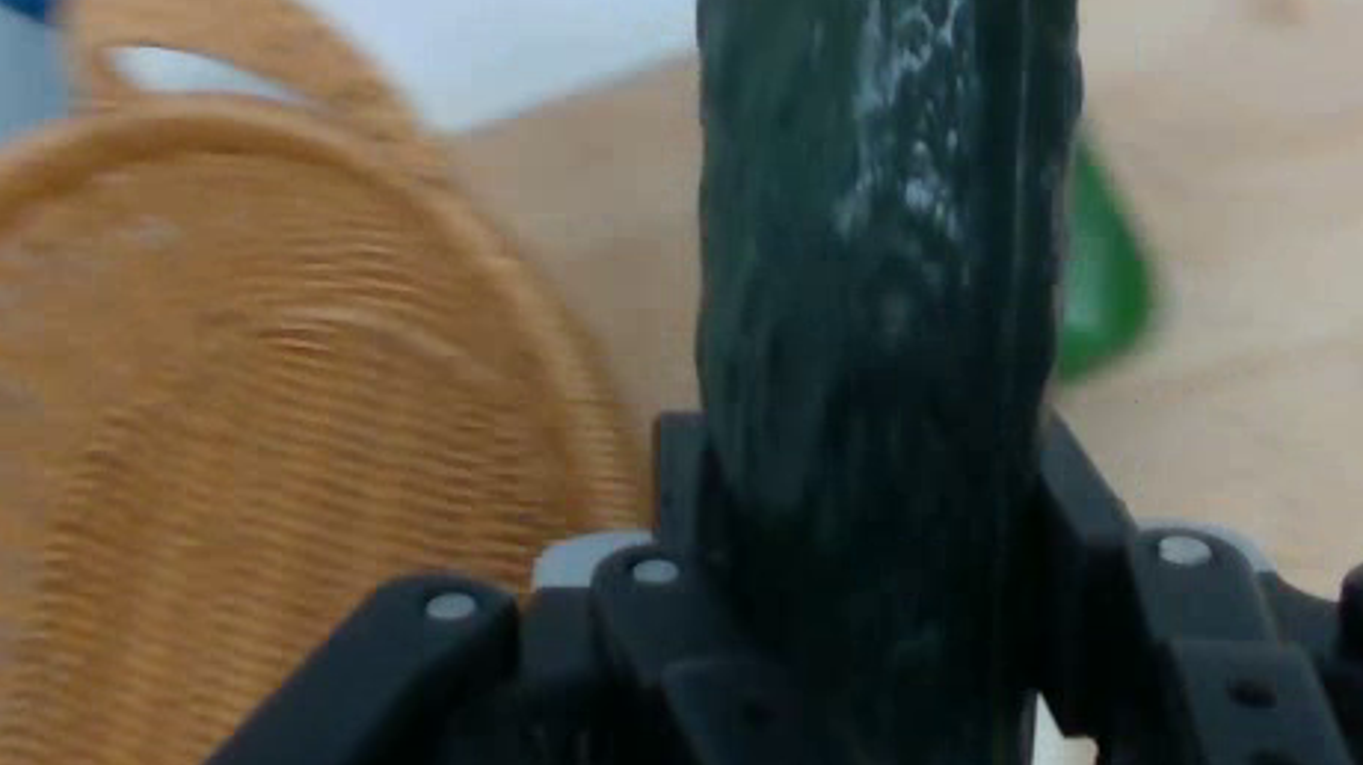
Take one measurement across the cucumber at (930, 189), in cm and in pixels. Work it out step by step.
Real size ≈ 3.0 cm
Opposite edges: (703, 189), (1062, 189)
Apparent size = 1062 - 703 = 359 px
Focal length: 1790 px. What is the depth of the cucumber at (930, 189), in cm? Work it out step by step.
Distance = focal length * real size / apparent size = 1790 * 3.0 / 359 = 15.0 cm
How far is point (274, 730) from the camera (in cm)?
12.6
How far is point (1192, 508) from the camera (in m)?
0.401
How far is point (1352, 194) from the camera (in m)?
0.400
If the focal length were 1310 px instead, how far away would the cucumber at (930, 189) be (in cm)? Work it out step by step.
Distance = focal length * real size / apparent size = 1310 * 3.0 / 359 = 10.9 cm
